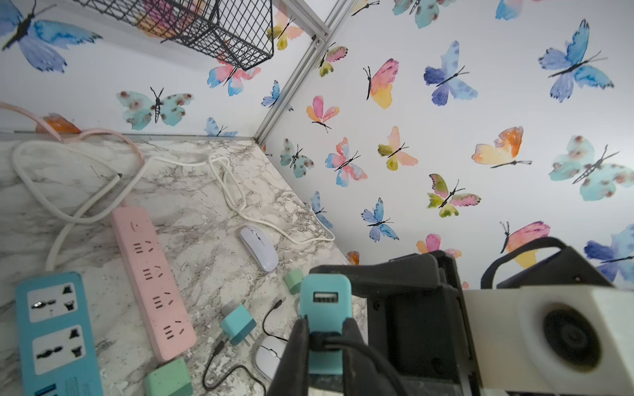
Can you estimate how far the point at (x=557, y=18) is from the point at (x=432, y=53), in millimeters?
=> 244 mm
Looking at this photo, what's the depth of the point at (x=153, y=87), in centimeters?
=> 45.6 cm
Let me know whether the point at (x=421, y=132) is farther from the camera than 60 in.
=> no
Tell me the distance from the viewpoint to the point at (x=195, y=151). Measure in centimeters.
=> 57.3 cm
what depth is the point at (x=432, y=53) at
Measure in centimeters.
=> 59.5 cm
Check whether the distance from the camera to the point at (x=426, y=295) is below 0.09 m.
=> no
